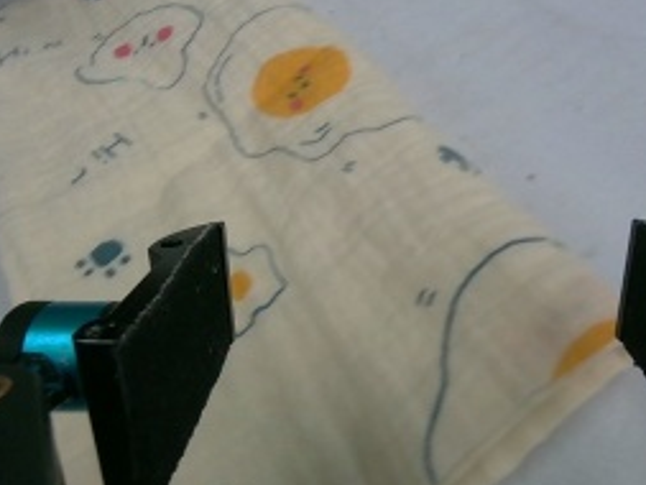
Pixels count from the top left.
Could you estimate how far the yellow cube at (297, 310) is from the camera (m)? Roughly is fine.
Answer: can't see any yellow cube
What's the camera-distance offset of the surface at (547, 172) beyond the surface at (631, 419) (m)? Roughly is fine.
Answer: 0.04 metres
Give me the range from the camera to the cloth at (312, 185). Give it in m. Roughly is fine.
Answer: 0.17 metres
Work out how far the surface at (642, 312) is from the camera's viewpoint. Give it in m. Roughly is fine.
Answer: 0.09 metres
